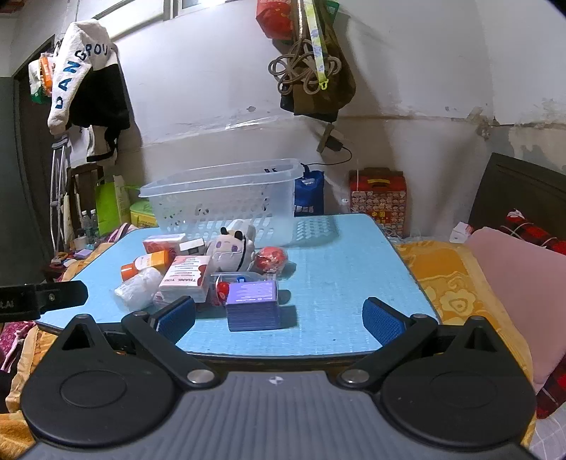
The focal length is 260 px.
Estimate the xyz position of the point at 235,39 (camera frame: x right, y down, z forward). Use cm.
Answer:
(-20.4, -89.8, 95.1)

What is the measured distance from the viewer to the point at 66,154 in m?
1.252

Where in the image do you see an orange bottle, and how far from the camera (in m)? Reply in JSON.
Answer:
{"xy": [149, 264], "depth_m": 0.340}

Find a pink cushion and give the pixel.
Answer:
[513,283]

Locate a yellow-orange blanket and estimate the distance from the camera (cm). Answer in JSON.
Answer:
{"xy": [453, 283], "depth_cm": 60.9}

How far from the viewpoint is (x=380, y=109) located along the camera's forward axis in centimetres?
99.7

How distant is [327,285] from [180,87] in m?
1.206

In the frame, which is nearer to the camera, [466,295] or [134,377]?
[134,377]

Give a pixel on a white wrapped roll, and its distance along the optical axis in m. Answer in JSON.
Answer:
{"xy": [140, 288], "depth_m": 0.286}

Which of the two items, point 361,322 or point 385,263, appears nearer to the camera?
point 361,322

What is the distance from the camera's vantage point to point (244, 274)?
11.66 inches

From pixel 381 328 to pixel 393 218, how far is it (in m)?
1.140

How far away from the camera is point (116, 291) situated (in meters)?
0.274

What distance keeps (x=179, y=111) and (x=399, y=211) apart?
1.145 metres

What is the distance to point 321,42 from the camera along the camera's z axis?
68.2 centimetres

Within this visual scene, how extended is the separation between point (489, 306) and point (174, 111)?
1449 mm

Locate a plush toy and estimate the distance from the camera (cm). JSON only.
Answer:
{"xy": [232, 249], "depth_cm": 33.7}

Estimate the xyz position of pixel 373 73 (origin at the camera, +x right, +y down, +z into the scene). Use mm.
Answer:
(408, -707, 940)

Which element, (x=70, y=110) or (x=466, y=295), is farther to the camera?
(x=70, y=110)

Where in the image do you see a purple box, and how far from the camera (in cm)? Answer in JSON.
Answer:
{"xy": [253, 308], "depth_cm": 24.6}

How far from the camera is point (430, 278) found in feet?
2.132

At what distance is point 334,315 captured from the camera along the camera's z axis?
0.273 m

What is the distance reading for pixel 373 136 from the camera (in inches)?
41.32
